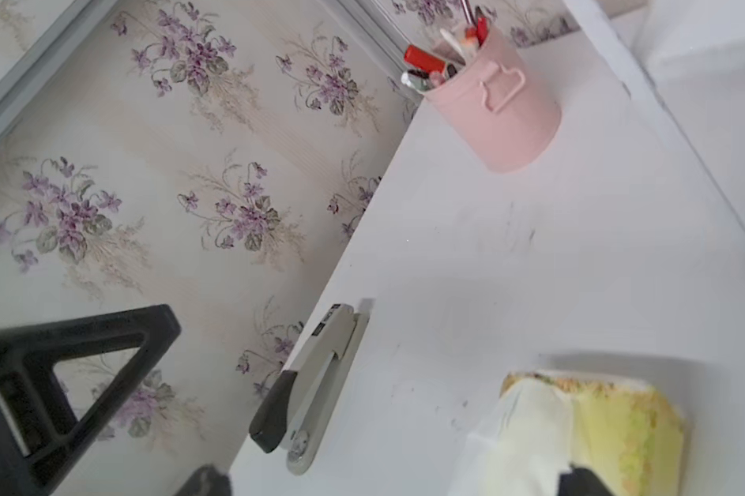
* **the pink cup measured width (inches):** 4.3
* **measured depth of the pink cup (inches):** 19.3
